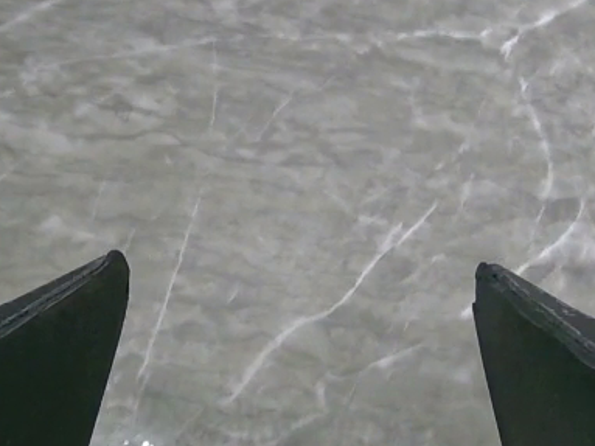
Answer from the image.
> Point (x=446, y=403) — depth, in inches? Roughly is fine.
Around 9 in.
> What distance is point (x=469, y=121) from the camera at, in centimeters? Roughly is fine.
32 cm, roughly.
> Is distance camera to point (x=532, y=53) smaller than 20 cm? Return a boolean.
false
